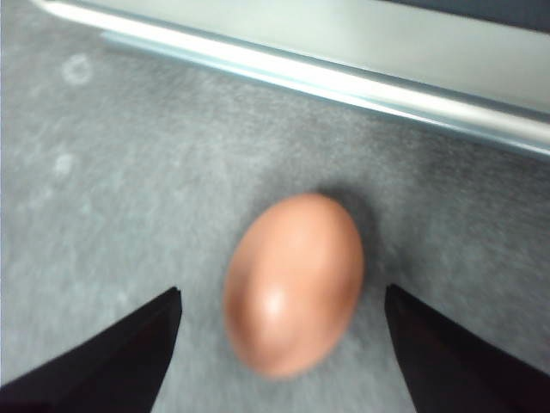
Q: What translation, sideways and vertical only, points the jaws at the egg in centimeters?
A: 0.3 to the right, then 0.7 up
